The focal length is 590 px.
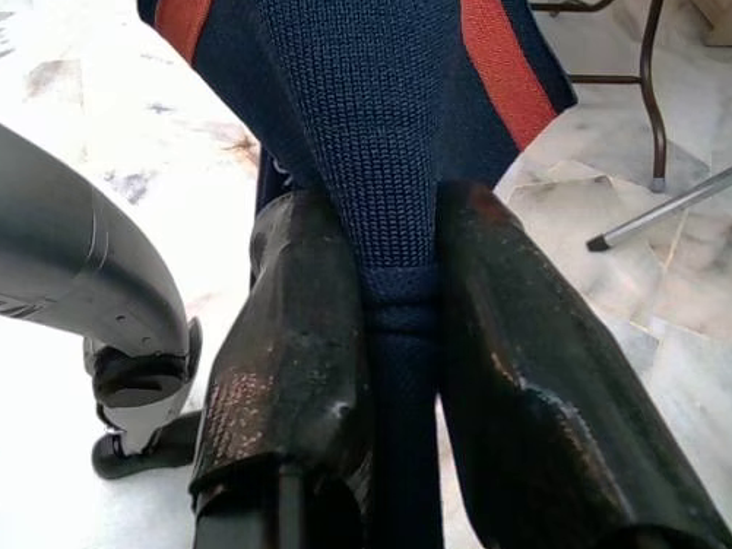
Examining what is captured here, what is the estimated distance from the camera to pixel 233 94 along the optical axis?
0.099 meters

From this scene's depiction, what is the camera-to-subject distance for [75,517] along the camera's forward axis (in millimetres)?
725

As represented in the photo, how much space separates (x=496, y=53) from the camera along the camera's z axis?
115 mm

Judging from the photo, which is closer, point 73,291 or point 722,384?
point 73,291

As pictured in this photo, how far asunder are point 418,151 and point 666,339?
1016mm

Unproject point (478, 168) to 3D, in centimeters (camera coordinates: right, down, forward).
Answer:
(2.1, -2.0, 11.3)

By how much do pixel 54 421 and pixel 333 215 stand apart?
2.798 feet

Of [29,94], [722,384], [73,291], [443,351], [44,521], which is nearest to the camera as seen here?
[443,351]

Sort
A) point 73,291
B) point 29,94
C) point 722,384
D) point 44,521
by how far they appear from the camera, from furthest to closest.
point 29,94
point 722,384
point 44,521
point 73,291

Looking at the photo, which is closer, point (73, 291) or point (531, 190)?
point (73, 291)

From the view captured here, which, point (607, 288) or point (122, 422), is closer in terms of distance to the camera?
point (122, 422)

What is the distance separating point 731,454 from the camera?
2.919 feet

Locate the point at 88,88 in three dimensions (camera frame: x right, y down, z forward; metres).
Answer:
(-0.574, -0.385, 1.155)

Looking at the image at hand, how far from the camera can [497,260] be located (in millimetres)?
67

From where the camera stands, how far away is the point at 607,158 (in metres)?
1.175

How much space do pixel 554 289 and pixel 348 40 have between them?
0.045 metres

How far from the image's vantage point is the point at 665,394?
925 millimetres

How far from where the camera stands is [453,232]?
0.243ft

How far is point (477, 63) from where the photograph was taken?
0.112 meters

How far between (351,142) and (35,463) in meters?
0.847

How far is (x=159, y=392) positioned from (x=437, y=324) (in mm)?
466

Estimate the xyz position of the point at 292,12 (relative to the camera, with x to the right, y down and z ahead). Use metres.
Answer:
(-0.011, -0.039, 0.084)

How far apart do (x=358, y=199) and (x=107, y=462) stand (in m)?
0.779
